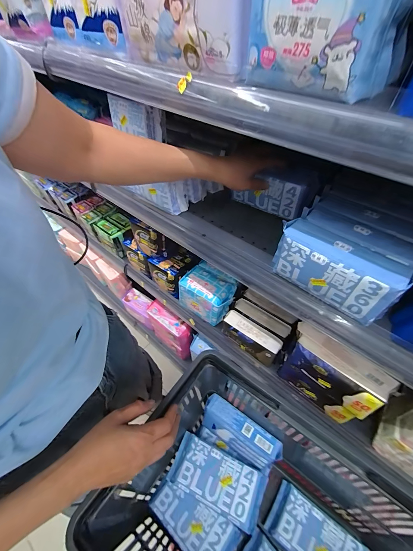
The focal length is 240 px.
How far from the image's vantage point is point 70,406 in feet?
0.99

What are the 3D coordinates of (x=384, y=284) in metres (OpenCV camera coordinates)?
(0.204, 0.010, 0.275)

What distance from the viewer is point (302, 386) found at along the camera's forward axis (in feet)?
1.77

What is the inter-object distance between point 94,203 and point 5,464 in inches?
34.53

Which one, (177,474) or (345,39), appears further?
(177,474)

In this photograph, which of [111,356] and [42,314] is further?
[111,356]

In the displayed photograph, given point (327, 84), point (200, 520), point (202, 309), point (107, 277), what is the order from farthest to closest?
point (107, 277) → point (202, 309) → point (200, 520) → point (327, 84)

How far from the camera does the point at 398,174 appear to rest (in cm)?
19.9

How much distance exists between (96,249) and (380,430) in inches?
40.48

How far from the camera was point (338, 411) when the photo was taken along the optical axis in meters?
0.50

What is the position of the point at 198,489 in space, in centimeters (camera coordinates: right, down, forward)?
(-1.6, 39.8, 44.6)

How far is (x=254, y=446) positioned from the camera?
456mm

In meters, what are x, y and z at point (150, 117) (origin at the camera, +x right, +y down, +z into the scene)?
(-0.100, -0.280, 0.425)

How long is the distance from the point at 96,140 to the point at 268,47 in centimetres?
22.6

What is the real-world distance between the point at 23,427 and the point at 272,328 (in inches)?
19.57

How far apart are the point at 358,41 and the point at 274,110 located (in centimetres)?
8.0

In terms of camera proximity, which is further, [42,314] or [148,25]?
[148,25]

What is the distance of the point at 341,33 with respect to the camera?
0.19 m

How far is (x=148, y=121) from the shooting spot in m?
0.43

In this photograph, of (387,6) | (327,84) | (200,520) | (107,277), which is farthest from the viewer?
(107,277)

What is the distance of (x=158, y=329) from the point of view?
3.134ft

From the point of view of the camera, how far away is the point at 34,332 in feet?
0.71

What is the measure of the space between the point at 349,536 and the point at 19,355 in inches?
24.77
